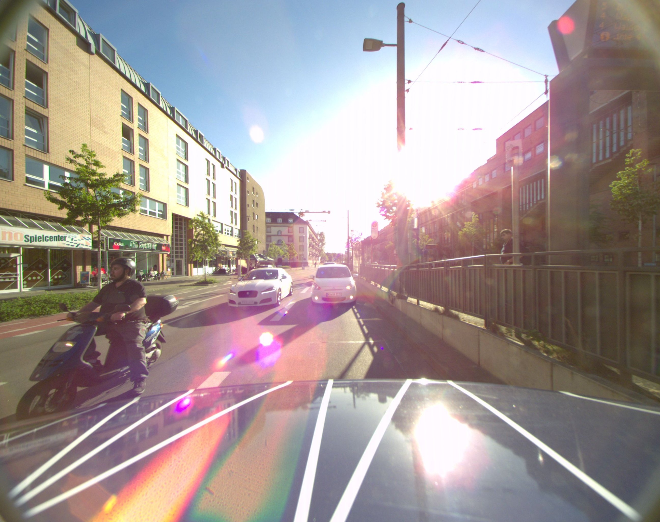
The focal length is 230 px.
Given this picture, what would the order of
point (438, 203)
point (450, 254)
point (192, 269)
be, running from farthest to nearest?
point (438, 203), point (450, 254), point (192, 269)

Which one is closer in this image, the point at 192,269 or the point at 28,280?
the point at 28,280

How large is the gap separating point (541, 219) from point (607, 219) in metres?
14.3

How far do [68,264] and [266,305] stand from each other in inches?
706

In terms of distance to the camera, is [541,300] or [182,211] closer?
[541,300]

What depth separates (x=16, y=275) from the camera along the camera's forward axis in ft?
43.8

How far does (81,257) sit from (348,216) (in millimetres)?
30321

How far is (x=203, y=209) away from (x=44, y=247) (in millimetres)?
18822

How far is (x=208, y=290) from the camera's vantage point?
16.6 meters

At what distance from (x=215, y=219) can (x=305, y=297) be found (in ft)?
95.3

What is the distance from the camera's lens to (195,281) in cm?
2341

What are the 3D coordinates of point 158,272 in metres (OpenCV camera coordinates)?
(-18.01, 0.95, 24.11)

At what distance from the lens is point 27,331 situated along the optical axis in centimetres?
680

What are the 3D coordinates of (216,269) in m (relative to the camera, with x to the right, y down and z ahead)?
(-17.30, 0.94, 34.87)

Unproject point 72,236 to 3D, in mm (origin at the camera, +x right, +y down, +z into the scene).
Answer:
(-16806, -1755, 15048)

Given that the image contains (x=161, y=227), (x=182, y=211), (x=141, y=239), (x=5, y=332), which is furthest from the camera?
(x=182, y=211)

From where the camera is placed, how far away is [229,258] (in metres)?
41.0

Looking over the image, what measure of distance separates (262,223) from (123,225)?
120 feet

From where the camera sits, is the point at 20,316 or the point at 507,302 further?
the point at 20,316

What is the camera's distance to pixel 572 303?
6.29 ft

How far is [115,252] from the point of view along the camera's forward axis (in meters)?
18.1

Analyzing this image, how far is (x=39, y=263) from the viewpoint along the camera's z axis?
14.5 meters

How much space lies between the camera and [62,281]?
15.7 meters
